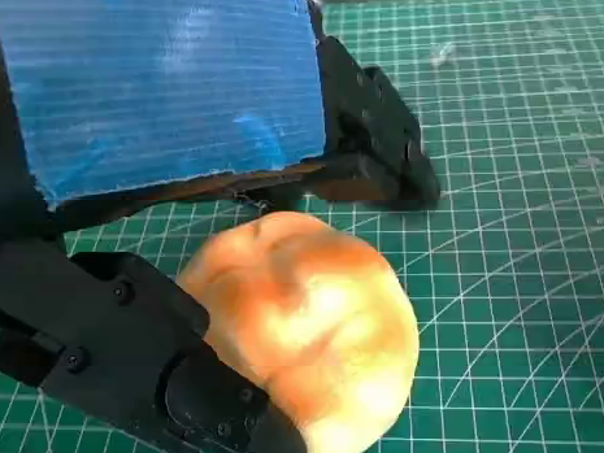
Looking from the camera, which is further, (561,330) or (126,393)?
(561,330)

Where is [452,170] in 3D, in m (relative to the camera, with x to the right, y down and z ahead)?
(0.064, -0.024, 0.214)

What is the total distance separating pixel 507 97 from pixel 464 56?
38 millimetres

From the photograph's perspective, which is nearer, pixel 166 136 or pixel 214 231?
pixel 166 136

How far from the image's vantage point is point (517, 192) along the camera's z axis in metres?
0.201

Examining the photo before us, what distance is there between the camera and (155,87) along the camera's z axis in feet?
0.210

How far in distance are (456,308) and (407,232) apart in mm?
37

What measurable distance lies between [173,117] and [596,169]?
194mm

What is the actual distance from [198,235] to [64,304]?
134 mm

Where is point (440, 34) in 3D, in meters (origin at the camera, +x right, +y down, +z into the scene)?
(0.075, -0.104, 0.274)

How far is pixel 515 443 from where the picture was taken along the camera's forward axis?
0.475 feet

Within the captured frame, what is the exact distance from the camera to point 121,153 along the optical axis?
62 millimetres

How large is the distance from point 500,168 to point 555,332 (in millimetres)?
76

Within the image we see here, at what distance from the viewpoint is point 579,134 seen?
21.6 centimetres

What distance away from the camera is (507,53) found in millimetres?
257

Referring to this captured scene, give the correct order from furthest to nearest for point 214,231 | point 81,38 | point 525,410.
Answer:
1. point 214,231
2. point 525,410
3. point 81,38

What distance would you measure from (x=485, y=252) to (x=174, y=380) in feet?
0.444

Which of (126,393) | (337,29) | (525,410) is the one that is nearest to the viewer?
(126,393)

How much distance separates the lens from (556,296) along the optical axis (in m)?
0.171

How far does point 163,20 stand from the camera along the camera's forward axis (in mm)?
64

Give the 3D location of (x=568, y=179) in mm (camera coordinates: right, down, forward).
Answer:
(108, -19, 202)

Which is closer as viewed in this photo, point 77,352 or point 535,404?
point 77,352

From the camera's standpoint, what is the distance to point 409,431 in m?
0.152
